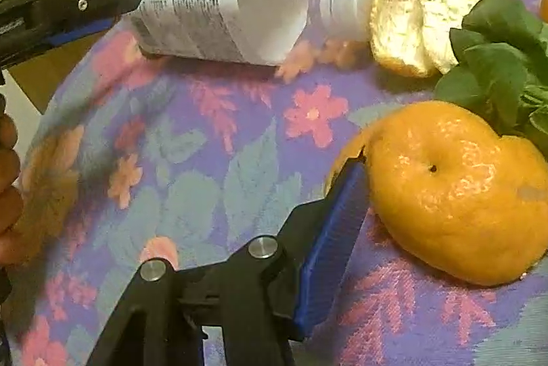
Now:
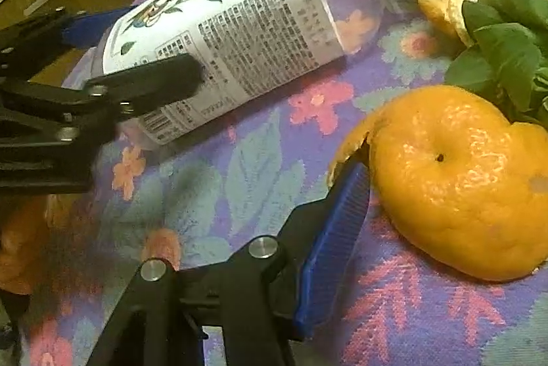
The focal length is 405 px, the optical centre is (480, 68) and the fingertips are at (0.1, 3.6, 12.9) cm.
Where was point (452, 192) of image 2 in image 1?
[446, 200]
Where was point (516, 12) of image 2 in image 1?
[507, 29]
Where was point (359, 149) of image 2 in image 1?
[356, 158]
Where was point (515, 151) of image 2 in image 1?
[504, 162]
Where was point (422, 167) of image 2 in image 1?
[417, 177]
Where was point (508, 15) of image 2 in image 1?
[497, 34]
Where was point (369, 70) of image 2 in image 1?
[363, 87]
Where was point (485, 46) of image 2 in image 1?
[473, 65]
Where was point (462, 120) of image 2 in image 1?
[454, 133]
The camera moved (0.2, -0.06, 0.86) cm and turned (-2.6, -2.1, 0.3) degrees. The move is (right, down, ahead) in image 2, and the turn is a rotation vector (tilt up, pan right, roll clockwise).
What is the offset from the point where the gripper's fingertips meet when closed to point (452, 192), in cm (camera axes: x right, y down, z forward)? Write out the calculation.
Match in image 1: (446, 200)
Lens distortion: small
Without the rotation = (446, 200) rotated by (2.6, 2.1, -0.3) degrees = (462, 180)
Shift in y = 180 − 192 = -12 px
Pixels from centre = 180 − 68 = 112 px
Depth = (focal length × move down − pixels from centre × move ahead) ÷ shift = (405 × (-0.06) − 112 × 0.86) ÷ (-12) = (-24.3 − 96.32) ÷ (-12) = -120.62 ÷ (-12) = 10.1 cm
Right of the camera = (x − centre x) × depth ÷ focal length = (452 − 480) × 10.1 ÷ 405 = -0.7 cm
Down from the camera = (y − centre y) × depth ÷ focal length = (192 − 68) × 10.1 ÷ 405 = 3.1 cm
Offset = (right, down, depth) − fingertips = (-0.7, 3.1, 10.1) − (0.1, 3.6, 12.9) = (-0.8, -0.5, -2.8) cm
Between the fingers? maybe
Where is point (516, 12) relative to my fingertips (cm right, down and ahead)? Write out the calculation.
Match in image 1: (507, 29)
Lens distortion: small
Without the rotation = (507, 29) rotated by (2.6, 2.1, -0.3) degrees = (522, 10)
Shift in x = 522 − 516 = 6 px, too small to triangulate
Depth by eye ≈ 14.4 cm
Right of the camera = (x − centre x) × depth ÷ focal length = (516 − 480) × 14.4 ÷ 405 = 1.3 cm
Down from the camera = (y − centre y) × depth ÷ focal length = (12 − 68) × 14.4 ÷ 405 = -2.0 cm
Offset = (right, down, depth) − fingertips = (1.3, -2.0, 14.4) − (0.1, 3.6, 12.9) = (1.2, -5.6, 1.5) cm
Between the fingers? no
